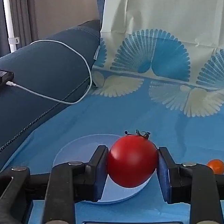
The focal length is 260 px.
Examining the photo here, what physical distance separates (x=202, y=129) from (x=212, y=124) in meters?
0.039

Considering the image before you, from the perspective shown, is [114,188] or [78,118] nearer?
[114,188]

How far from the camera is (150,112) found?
698 millimetres

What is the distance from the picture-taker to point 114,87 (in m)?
0.833

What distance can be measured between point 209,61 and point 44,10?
2.745ft

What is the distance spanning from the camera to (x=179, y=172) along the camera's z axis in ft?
0.333

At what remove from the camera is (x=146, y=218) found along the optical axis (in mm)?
412

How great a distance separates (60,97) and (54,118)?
0.210ft

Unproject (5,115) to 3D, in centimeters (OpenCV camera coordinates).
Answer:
(-23.0, 1.0, 52.0)

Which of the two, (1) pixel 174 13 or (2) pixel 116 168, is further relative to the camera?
(1) pixel 174 13

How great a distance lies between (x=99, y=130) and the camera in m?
0.643

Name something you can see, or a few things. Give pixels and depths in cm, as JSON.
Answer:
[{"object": "tomato", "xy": [132, 161], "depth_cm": 12.5}, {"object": "cloth", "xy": [204, 133], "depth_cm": 60.8}, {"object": "plate", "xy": [76, 147], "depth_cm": 56.0}]

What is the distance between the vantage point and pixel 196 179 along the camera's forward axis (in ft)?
0.285

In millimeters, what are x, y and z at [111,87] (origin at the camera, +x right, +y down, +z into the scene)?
(-1, -81, 833)

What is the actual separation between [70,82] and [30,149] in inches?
9.71

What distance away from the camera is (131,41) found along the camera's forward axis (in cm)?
82.4

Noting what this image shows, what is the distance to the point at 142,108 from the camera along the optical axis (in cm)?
72.3

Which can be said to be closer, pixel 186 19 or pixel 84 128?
pixel 84 128
